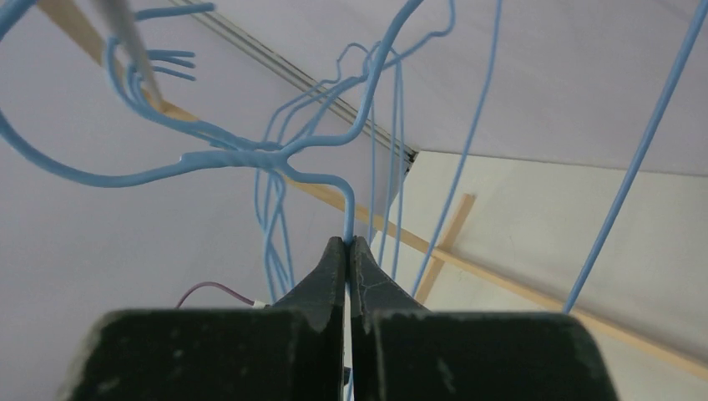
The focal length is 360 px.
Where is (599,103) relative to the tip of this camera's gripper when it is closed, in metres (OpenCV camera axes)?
(0.292, -0.132, 0.270)

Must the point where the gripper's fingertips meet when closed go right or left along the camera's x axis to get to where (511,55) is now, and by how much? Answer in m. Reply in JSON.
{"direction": "right", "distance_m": 0.190}

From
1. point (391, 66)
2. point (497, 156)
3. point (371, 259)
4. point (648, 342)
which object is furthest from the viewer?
point (497, 156)

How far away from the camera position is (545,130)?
54.1 cm

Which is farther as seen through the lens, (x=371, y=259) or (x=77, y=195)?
(x=77, y=195)

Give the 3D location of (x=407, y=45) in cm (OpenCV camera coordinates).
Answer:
(7.9, -22.2, 51.1)

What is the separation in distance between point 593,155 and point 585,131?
67mm

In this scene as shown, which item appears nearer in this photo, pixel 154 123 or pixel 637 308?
pixel 637 308

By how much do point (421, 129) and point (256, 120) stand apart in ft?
1.282

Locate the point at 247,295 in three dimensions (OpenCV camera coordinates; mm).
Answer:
(-273, 244, 941)

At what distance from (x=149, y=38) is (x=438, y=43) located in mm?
618

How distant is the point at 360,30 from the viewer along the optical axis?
1.769 ft

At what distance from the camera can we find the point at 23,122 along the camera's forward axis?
0.692m

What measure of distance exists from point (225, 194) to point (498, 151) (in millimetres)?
621

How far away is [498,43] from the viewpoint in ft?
1.371

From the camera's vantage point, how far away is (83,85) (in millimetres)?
719

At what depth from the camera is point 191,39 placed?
781 mm

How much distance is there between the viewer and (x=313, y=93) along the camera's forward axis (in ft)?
2.921

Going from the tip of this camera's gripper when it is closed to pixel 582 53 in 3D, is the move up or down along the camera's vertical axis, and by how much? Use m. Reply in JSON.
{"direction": "up", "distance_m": 0.169}

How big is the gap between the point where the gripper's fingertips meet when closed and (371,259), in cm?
3.5

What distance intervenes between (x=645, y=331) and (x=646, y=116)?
249 millimetres

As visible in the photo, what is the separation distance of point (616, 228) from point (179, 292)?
2.916 ft

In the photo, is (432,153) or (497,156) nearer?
(497,156)

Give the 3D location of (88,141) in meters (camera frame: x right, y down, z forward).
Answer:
(-0.545, -0.124, 0.738)

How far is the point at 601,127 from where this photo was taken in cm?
46.1

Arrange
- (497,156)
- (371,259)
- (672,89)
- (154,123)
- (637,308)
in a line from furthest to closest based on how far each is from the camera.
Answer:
(154,123) → (497,156) → (637,308) → (672,89) → (371,259)

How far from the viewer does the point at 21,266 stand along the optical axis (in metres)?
0.733
